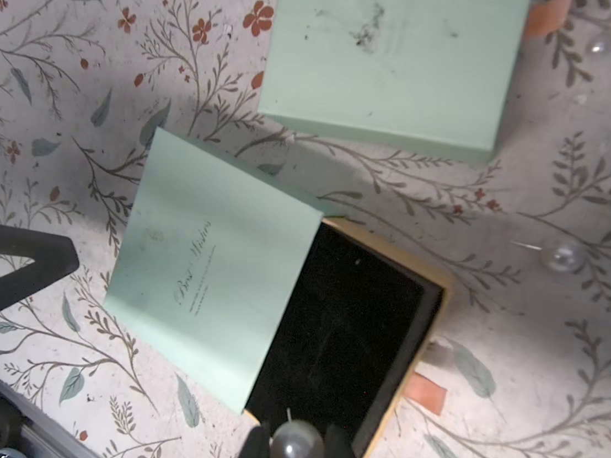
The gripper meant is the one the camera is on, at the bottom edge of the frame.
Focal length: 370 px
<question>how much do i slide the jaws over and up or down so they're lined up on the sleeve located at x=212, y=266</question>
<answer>Roughly 4.1 centimeters to the left and 0.3 centimeters up.</answer>
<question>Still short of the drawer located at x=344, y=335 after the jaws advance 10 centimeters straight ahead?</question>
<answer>No</answer>
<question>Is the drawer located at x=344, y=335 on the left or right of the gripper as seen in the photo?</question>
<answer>From what I can see, right.</answer>
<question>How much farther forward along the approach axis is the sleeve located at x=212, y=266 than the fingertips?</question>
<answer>The sleeve located at x=212, y=266 is 8.0 centimeters ahead.</answer>
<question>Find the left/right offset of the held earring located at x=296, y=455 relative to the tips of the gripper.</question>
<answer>Just about 0.2 centimeters to the left.</answer>
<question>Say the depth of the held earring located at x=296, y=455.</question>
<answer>Estimated at 8.4 centimeters.</answer>
